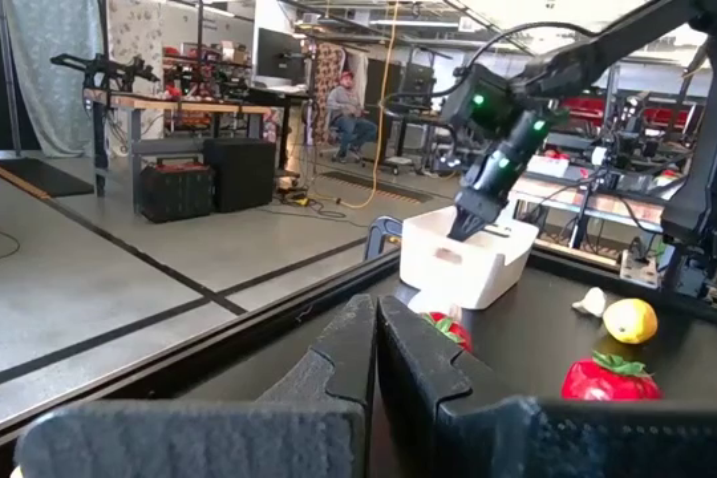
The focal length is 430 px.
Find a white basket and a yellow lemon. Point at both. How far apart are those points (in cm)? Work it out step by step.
White basket: pixel (470, 270), depth: about 52.6 cm
Yellow lemon: pixel (630, 314), depth: about 49.3 cm
Difference in the image plane: about 18.3 cm
Depth difference = 52.6 - 49.3 = 3.3 cm
Straight-line distance = sqrt(difference in the image plane^2 + depth difference^2) = sqrt(18.3^2 + 3.3^2) = 18.6 cm
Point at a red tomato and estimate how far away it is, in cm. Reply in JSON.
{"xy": [606, 377], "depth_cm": 32.6}
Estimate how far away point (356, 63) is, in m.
5.12
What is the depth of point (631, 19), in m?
0.51
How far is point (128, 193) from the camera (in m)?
3.83
